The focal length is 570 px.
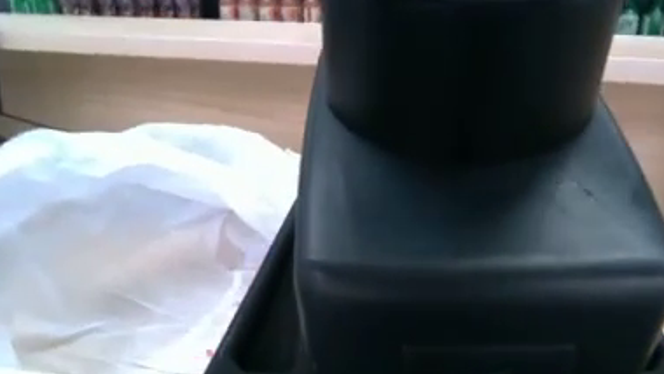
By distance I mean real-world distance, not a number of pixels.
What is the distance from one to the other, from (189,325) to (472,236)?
41.5 centimetres

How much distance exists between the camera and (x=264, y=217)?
0.49 metres

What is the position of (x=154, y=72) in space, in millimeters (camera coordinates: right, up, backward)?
(-206, 132, -697)

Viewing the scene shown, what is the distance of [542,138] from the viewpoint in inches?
2.42

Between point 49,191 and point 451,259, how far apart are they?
1.350ft

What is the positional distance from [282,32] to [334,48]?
0.54 meters

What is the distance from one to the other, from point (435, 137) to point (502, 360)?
25 mm

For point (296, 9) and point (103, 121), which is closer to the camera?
point (103, 121)

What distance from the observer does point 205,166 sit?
0.47 m

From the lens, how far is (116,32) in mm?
610

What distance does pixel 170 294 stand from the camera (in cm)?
47.6

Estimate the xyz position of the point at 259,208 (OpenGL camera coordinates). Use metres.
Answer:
(-0.060, -0.020, -0.486)

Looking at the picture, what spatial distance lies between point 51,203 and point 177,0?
180.2cm

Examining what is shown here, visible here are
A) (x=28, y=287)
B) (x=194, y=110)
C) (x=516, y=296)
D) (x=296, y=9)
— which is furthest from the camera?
(x=296, y=9)

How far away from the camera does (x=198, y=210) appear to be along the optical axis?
49.9cm

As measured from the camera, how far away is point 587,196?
58 millimetres

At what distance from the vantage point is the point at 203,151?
1.545ft

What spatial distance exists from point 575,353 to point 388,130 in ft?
0.10

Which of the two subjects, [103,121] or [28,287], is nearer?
[28,287]

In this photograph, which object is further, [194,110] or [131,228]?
[194,110]

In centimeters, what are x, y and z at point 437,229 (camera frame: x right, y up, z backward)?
(1.0, -0.4, -5.6)

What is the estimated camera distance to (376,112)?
0.207 feet

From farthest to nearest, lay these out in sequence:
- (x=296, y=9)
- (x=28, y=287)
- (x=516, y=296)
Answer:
(x=296, y=9) > (x=28, y=287) > (x=516, y=296)
